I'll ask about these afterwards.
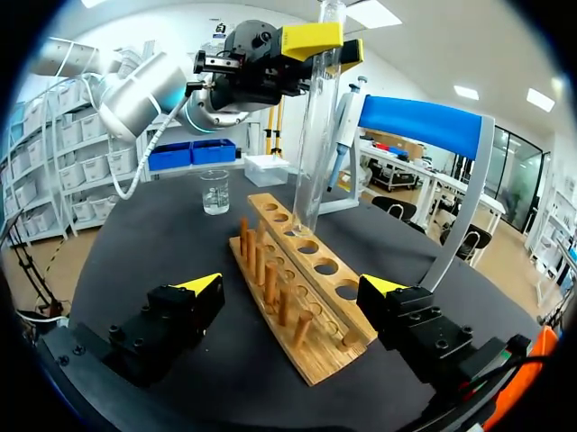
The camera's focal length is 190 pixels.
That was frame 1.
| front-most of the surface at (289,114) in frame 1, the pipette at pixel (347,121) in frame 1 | The pipette at pixel (347,121) in frame 1. |
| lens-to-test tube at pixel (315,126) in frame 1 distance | 12.0 cm. |
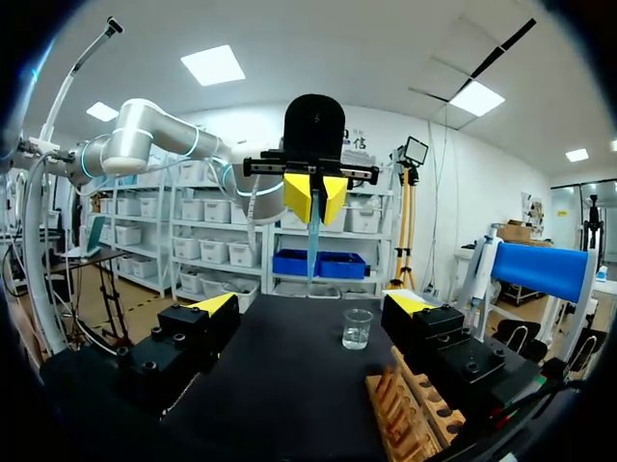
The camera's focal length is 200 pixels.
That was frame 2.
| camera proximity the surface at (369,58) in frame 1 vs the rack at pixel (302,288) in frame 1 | The rack at pixel (302,288) in frame 1. |
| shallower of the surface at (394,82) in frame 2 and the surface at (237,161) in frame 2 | The surface at (237,161) in frame 2. |
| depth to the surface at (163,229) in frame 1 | 31.4 cm. |
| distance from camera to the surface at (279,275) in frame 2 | 183.3 cm. |
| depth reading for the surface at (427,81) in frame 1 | 280.7 cm. |
